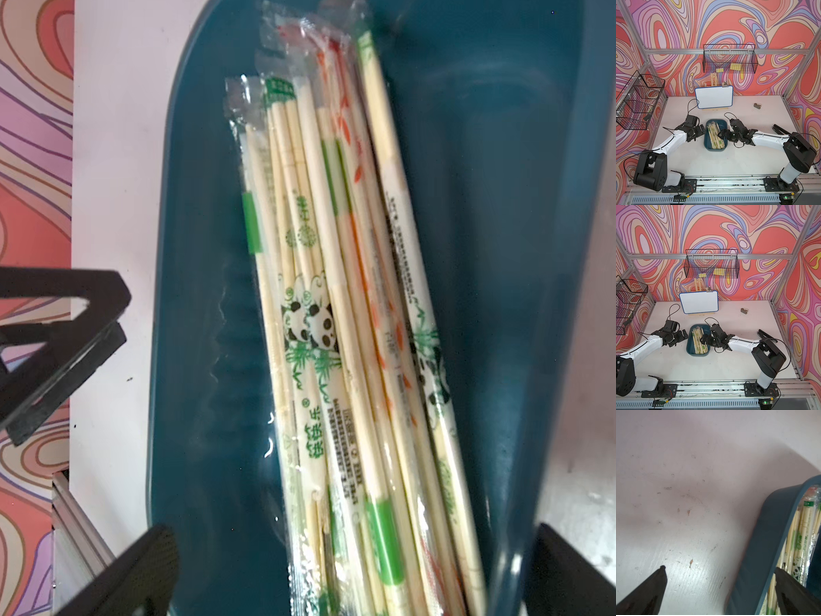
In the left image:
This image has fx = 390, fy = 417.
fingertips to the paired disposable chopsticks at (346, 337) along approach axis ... 6.7cm
